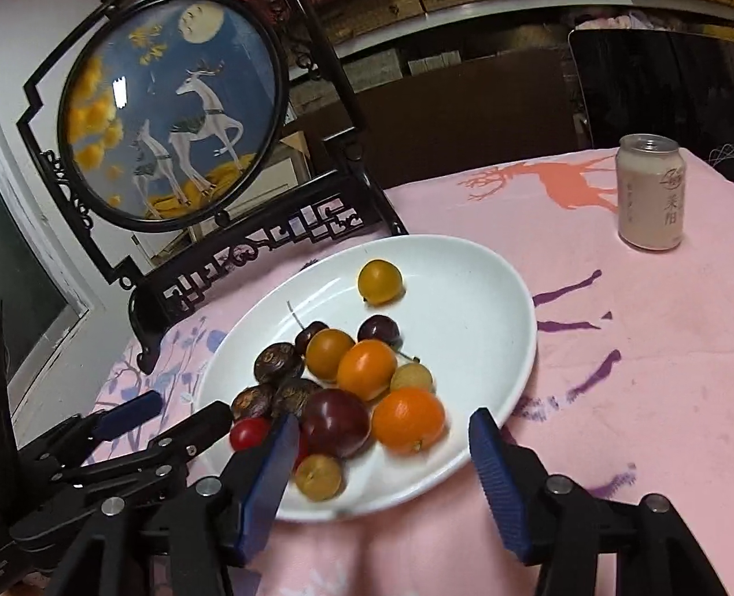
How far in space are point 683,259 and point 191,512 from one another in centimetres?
34.3

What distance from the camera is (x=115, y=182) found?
347 mm

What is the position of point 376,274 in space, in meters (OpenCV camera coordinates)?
(0.008, -0.019, 0.290)

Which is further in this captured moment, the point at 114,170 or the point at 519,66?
the point at 519,66

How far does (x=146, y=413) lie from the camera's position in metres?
0.202

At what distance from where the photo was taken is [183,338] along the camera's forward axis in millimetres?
427

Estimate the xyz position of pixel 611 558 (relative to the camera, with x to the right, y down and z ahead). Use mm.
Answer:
(109, 114, 98)

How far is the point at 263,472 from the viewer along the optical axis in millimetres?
84

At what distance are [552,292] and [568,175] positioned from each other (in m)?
0.232

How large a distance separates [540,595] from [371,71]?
3.899 ft

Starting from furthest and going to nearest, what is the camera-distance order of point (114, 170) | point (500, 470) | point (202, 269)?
point (202, 269) > point (114, 170) > point (500, 470)

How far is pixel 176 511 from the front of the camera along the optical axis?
0.062 m

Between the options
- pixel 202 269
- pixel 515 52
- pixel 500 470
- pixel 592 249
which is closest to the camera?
pixel 500 470

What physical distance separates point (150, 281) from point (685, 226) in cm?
63.5

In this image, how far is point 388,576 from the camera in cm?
13.6

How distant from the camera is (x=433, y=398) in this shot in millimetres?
179

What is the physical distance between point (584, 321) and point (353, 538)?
19.9 centimetres

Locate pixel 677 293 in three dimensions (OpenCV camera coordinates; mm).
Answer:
(225, -9, 186)

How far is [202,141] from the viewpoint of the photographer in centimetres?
35.5

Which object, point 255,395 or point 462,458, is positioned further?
point 255,395

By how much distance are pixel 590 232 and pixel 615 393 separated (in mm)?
182

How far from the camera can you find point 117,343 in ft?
3.630
